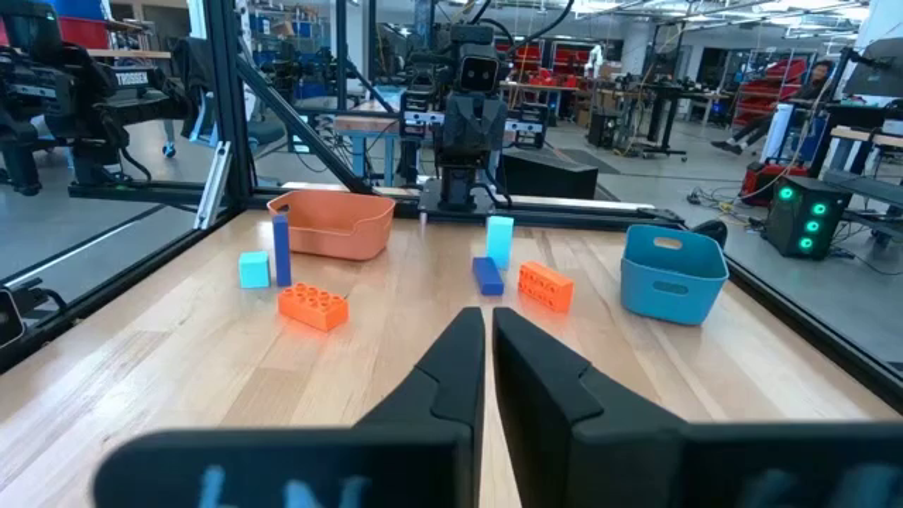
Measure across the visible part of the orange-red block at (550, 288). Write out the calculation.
Actual span ≈ 6.5 cm
Edges: (519, 273), (571, 298)
Span in the image = √((571 - 519)² + (298 - 273)²) = 58 px
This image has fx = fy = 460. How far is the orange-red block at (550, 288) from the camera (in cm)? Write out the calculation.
Depth = focal length · actual span / span in the image = 460 · 6.5 / 58 = 51.6 cm
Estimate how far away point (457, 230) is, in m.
0.703
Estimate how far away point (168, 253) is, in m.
0.553
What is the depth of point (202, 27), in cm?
66.3
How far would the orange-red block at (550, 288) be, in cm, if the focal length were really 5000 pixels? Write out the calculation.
Depth = focal length · actual span / span in the image = 5000 · 6.5 / 58 = 560.3 cm
